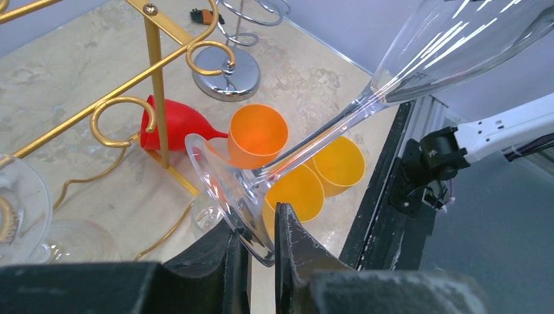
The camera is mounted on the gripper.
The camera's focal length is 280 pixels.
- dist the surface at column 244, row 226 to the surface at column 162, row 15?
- approx. 178mm
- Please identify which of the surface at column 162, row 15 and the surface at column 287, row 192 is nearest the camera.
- the surface at column 162, row 15
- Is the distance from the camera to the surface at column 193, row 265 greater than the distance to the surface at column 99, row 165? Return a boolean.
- false
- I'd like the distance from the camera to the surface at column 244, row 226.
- approx. 103mm
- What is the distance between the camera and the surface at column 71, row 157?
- approx. 452mm
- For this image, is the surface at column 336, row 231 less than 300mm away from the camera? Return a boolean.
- false
